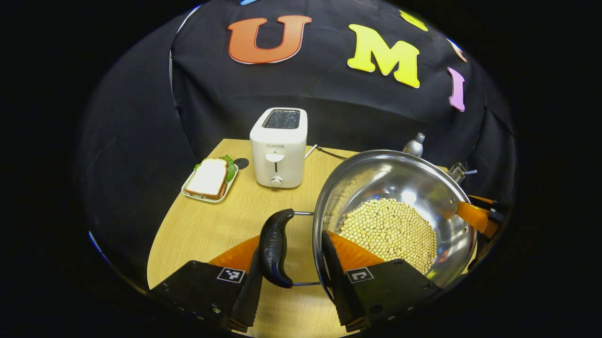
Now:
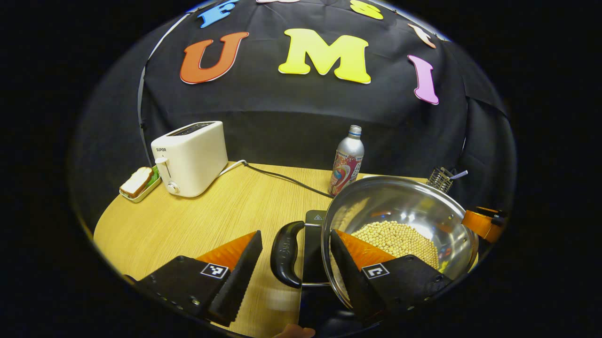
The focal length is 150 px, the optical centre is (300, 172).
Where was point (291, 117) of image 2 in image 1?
[356, 108]
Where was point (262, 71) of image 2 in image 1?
[330, 61]
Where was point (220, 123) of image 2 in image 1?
[304, 111]
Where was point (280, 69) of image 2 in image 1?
[349, 63]
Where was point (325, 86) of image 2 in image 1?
[385, 85]
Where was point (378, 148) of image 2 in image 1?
hidden
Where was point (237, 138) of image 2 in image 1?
hidden
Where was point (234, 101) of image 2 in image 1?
[302, 87]
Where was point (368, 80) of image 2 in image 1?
[417, 85]
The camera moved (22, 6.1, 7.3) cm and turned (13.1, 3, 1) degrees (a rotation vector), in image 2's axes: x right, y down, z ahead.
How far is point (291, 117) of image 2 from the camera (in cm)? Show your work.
In image 1: (356, 108)
Lens distortion: too large to triangulate
Depth by eye: about 50.4 cm
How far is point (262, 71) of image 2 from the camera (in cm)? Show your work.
In image 1: (330, 61)
Lens distortion: too large to triangulate
Depth by eye: about 41.6 cm
